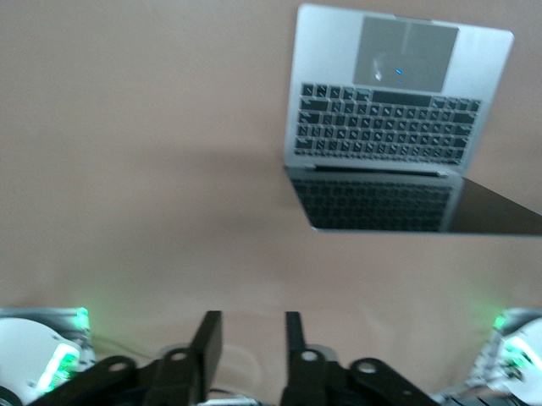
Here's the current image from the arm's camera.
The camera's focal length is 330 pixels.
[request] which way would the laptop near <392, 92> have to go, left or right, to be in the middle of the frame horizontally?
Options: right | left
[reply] left
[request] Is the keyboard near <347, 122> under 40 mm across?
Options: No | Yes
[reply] No
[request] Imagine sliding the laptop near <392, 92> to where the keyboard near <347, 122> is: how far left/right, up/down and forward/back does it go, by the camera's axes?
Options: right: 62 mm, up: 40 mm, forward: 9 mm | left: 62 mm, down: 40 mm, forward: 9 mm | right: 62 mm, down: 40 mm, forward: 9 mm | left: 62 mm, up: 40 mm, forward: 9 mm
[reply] left: 62 mm, down: 40 mm, forward: 9 mm
